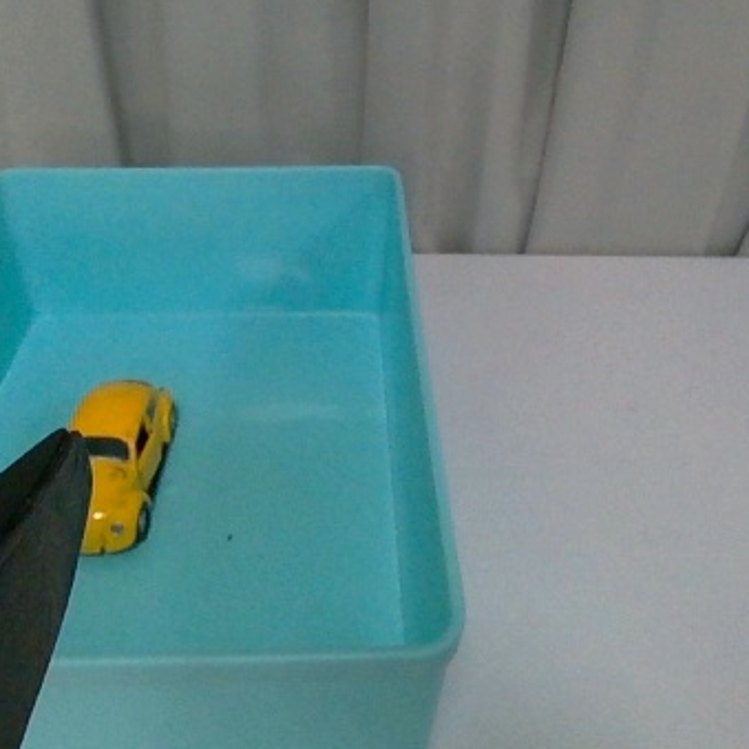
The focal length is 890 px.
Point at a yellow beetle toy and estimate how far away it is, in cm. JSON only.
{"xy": [124, 462], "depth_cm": 39.0}
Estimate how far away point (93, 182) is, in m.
0.491
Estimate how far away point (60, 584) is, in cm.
9.2
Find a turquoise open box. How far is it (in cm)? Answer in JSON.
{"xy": [429, 440], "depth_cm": 29.9}
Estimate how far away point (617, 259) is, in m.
0.625
